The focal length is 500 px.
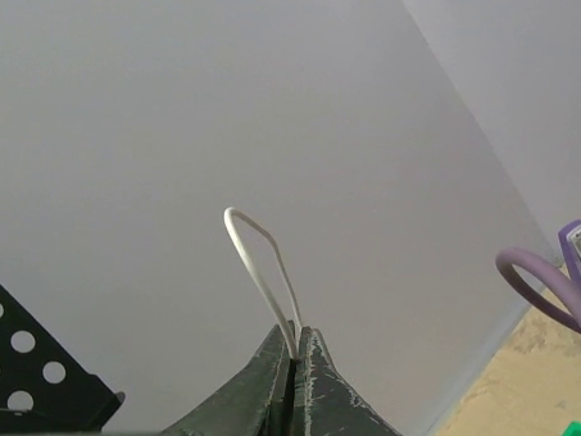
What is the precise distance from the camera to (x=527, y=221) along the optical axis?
993 millimetres

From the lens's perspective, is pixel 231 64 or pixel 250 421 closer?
pixel 250 421

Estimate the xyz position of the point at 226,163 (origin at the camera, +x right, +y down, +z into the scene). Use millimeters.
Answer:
(-92, -77, 739)

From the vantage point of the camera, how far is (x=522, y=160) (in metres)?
0.943

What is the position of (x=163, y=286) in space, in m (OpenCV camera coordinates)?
(-0.172, 0.094, 0.689)

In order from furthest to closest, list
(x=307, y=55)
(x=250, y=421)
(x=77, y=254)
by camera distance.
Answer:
(x=307, y=55), (x=77, y=254), (x=250, y=421)

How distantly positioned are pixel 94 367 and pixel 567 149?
0.830 metres

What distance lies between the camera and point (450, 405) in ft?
2.748

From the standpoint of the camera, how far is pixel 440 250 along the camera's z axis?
89.4cm

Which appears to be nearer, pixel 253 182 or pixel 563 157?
pixel 253 182

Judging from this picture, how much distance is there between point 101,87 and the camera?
0.671m

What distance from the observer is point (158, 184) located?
694mm

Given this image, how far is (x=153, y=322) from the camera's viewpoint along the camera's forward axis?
679mm

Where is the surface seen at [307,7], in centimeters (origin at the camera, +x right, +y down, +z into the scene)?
(2.8, -33.8, 82.9)

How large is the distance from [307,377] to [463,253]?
877 mm

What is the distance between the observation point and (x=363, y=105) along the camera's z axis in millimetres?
856

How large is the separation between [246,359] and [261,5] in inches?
21.07

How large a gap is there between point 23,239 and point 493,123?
2.645ft

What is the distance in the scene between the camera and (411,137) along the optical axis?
2.926 feet

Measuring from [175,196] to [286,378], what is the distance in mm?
626

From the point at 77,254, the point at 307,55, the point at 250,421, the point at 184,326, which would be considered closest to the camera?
the point at 250,421

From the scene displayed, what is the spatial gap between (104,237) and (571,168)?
780 millimetres

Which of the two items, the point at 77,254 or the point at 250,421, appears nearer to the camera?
the point at 250,421
